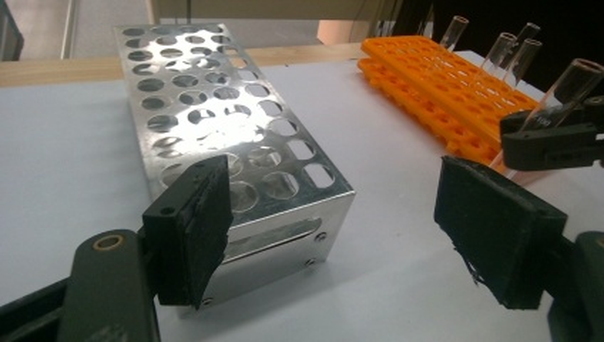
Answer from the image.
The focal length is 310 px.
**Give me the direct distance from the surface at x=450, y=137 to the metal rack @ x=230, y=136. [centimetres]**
about 24.8 centimetres

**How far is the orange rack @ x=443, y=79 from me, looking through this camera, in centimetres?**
about 37.0 centimetres

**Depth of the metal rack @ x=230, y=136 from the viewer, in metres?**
about 0.188 metres

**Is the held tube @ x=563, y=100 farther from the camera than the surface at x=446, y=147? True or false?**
false

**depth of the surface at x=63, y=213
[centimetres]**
about 21.5 centimetres

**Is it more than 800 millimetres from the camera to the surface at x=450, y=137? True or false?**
false

